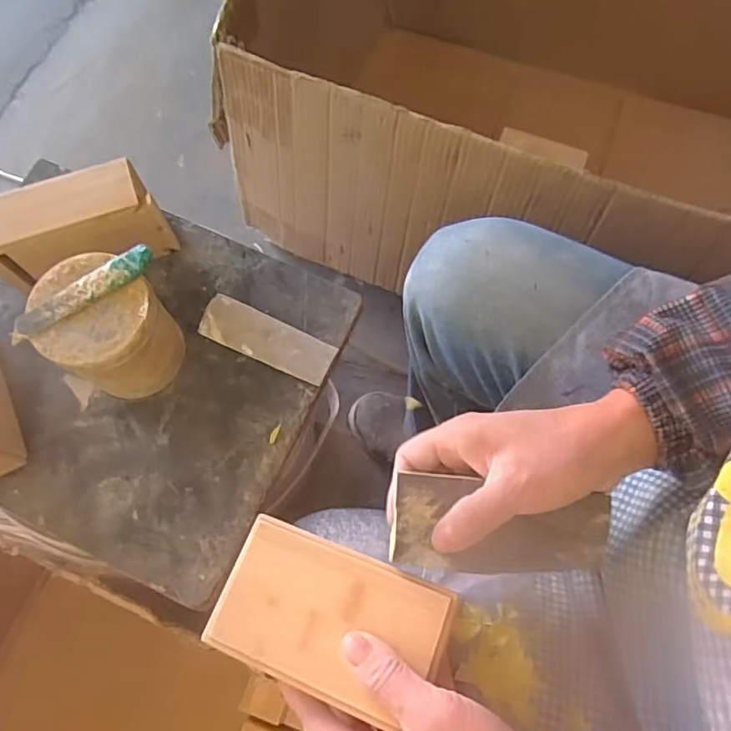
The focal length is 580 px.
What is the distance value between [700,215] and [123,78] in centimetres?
94.4

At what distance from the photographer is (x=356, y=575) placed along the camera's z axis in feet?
1.059

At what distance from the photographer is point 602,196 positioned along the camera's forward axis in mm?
540

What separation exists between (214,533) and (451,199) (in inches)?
15.93

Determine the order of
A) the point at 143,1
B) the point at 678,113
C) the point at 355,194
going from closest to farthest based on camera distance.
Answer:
the point at 355,194
the point at 678,113
the point at 143,1

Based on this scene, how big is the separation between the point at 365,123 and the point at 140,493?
1.329 feet

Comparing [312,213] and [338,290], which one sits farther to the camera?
[312,213]

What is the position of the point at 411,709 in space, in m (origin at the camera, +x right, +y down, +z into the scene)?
(0.021, 0.159, 0.269)

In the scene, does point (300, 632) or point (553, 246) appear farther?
point (553, 246)

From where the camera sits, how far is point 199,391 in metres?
0.470

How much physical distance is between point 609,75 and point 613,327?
30.16 inches

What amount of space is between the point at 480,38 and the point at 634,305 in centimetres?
73.8

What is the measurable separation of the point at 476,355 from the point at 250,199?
0.436m

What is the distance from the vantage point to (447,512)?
0.316 m

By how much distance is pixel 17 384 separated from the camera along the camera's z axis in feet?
1.537

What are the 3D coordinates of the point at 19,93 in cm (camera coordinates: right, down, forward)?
(-59.4, -46.7, 100.0)

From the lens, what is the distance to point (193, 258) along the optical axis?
50.6cm

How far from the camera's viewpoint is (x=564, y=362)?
0.413m

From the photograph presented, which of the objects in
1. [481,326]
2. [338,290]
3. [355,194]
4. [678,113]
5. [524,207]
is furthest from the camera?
[678,113]

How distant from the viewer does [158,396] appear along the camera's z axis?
47.0 cm

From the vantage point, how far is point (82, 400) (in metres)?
0.467

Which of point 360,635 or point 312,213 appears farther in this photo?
point 312,213

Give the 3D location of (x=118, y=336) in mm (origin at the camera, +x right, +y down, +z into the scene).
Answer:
(-163, -19, 386)
